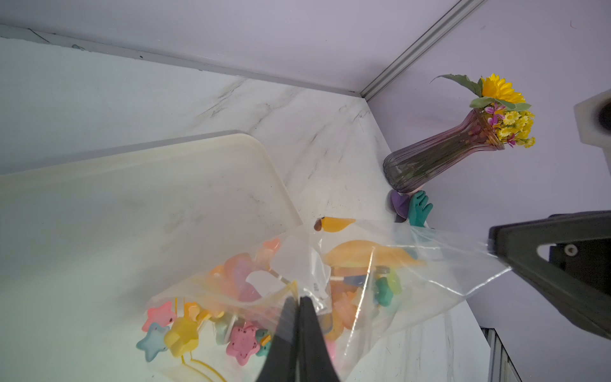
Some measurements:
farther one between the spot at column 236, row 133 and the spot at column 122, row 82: the spot at column 236, row 133
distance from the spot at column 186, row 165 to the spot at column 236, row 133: 8.9 centimetres
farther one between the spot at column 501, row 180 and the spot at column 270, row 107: the spot at column 501, row 180
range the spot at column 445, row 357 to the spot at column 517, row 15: 67.6 centimetres
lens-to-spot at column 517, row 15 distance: 45.4 centimetres
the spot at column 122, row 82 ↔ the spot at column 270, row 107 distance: 20.0 centimetres
